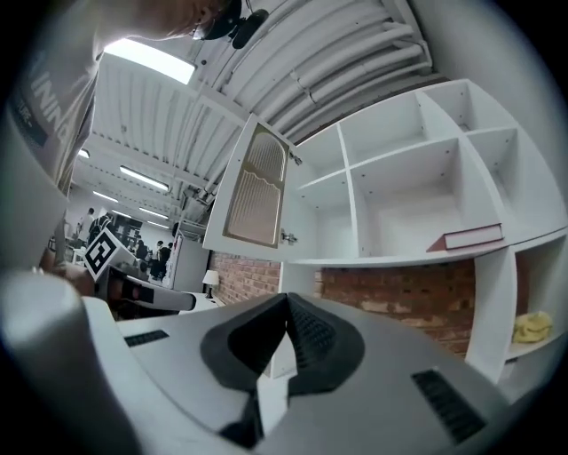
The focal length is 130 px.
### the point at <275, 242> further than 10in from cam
yes

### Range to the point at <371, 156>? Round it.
23in

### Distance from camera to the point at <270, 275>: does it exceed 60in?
no

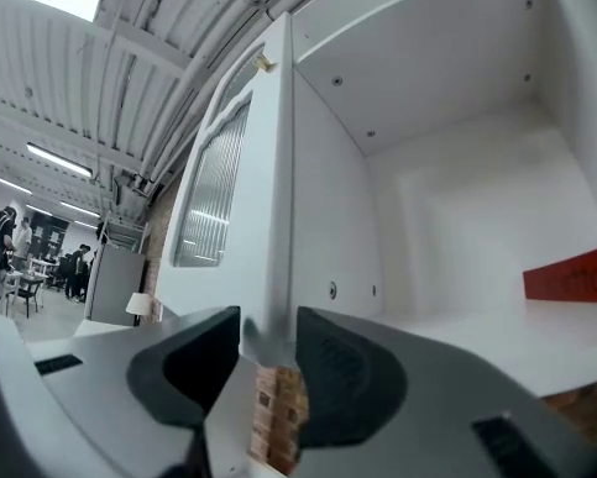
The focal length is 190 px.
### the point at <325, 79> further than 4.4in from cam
yes

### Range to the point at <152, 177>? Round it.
73in

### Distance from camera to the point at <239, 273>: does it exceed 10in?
no

